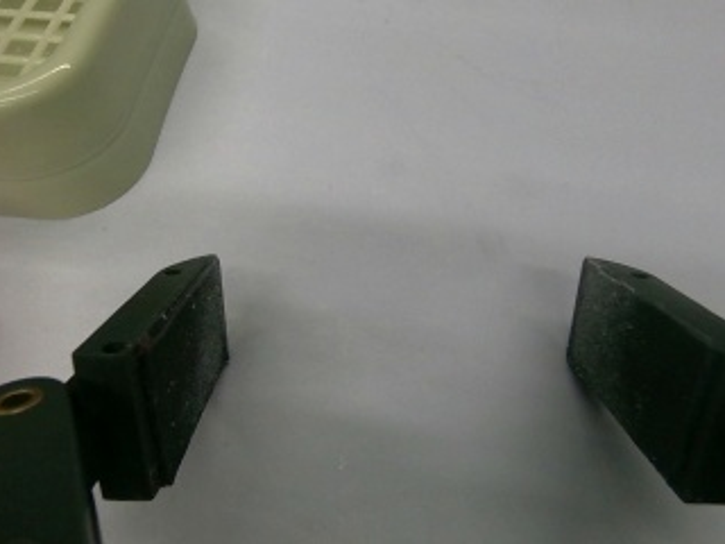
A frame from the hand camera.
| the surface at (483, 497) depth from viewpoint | 9.1 cm. |
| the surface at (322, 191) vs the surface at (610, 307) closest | The surface at (610, 307). |
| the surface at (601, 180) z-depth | 12.7 cm. |
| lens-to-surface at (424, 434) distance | 9.6 cm. |
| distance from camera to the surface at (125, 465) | 6.2 cm. |
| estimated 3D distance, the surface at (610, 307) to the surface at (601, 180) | 5.9 cm. |
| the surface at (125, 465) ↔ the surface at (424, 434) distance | 5.5 cm. |
